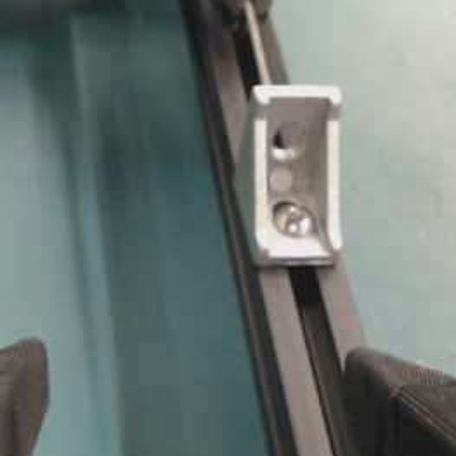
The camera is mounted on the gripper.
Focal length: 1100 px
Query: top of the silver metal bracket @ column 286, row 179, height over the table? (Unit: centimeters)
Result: 6.4 centimetres
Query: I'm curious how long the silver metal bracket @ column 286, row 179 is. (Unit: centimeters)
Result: 3.8 centimetres
